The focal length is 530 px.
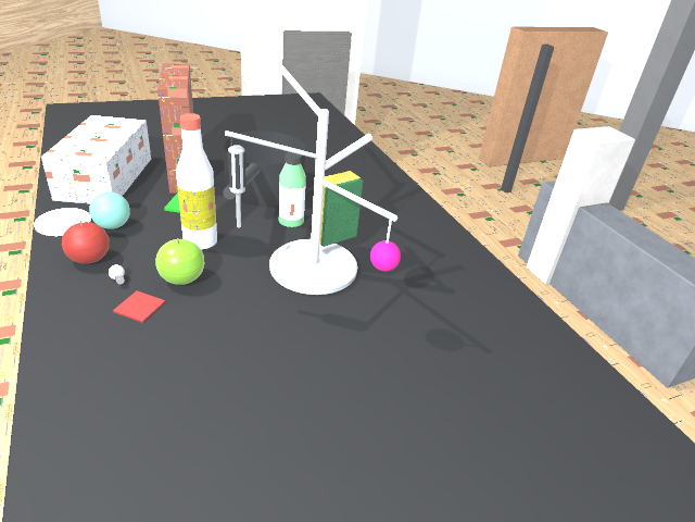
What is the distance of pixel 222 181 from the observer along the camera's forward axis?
1.154 metres

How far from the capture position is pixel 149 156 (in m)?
1.195

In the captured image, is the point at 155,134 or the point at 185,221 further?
the point at 155,134

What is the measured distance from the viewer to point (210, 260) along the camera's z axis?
0.912 metres

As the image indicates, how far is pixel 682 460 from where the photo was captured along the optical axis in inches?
25.90

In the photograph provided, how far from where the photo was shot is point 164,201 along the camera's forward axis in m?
1.060

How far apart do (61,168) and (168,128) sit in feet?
0.686

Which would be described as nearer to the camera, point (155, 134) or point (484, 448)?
point (484, 448)

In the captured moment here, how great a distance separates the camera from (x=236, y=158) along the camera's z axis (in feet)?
2.259

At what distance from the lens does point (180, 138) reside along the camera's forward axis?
3.377ft

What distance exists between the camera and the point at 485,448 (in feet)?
2.121

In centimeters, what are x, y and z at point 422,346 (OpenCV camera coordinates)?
(11.2, 12.7, 78.4)

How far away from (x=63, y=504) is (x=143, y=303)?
0.317 m

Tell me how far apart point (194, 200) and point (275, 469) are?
1.546 ft

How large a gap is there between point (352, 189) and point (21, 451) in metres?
0.576

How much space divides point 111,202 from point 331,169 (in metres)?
0.513

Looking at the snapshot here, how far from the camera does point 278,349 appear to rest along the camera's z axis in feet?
2.468

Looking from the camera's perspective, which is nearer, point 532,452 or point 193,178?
point 532,452

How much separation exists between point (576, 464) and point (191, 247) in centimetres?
61.6

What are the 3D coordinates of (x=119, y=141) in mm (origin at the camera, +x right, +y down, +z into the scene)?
(-454, -238, 1053)

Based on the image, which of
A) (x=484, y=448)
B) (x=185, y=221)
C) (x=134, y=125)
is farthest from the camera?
(x=134, y=125)

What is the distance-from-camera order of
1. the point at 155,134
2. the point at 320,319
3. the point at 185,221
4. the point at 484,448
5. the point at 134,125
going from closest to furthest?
the point at 484,448, the point at 320,319, the point at 185,221, the point at 134,125, the point at 155,134

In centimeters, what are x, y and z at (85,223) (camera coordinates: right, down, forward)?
(-42.6, -6.1, 85.7)
